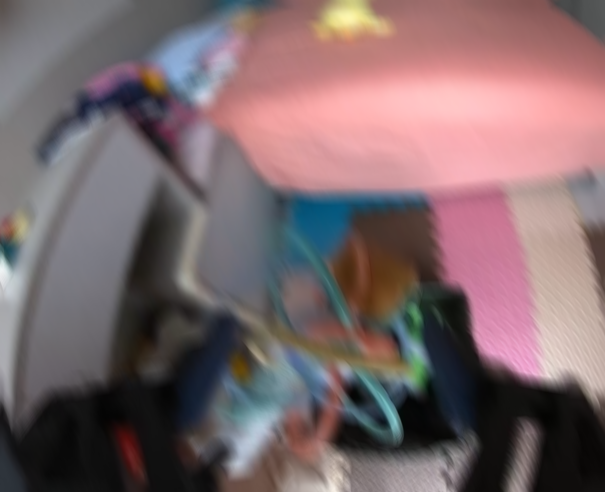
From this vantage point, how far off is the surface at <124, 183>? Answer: 43.5 centimeters
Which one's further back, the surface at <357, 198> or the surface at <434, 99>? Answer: the surface at <357, 198>
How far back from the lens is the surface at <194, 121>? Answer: 77.1 centimeters
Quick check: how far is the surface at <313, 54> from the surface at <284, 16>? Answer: 64.0 centimeters
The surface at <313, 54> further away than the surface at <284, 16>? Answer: no
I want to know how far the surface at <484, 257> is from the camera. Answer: 76.4 centimeters
